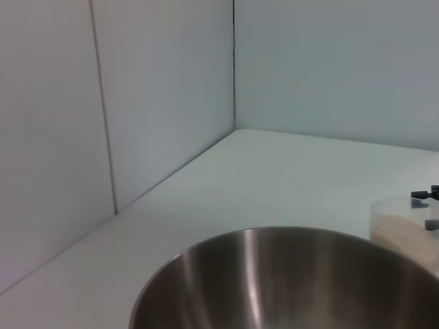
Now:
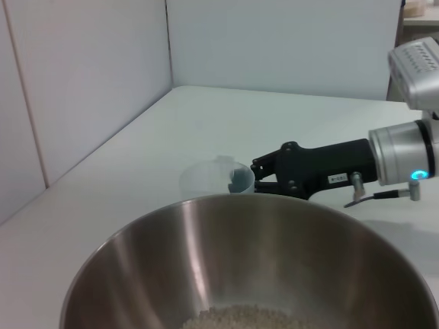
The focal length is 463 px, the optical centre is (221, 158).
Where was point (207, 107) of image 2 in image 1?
[266, 150]
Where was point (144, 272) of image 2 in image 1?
[205, 291]
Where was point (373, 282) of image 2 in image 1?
[427, 321]
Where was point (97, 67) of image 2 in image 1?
[169, 107]
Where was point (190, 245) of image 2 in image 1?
[248, 272]
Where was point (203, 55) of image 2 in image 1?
[264, 101]
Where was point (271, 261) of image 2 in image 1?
[325, 295]
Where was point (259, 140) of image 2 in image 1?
[316, 184]
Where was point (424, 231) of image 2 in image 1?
out of view
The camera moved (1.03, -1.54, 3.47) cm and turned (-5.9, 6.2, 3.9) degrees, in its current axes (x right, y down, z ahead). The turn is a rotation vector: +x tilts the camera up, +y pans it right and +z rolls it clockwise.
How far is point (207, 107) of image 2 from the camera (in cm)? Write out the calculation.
Same point in image 1: (266, 150)
Lens distortion: small
With the camera's turn undone = (266, 150) rotated by (5.9, -6.2, -3.9) degrees = (214, 101)
Disparity in x = 214 - 207 = 7 px, too small to triangulate
Estimated depth ~ 80.5 cm
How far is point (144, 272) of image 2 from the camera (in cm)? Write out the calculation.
Same point in image 1: (205, 291)
Lens distortion: small
With the camera's turn undone = (205, 291) rotated by (5.9, -6.2, -3.9) degrees = (163, 244)
Disparity in y = 244 - 272 = -28 px
Pixels from centre = 244 - 158 = 86 px
Depth = (focal length * move down - pixels from centre * move ahead) / disparity = (463 * (-1.54) - 86 * 3.47) / (-28) = (-713.02 - 298.42) / (-28) = -1011.44 / (-28) = 36.1 cm
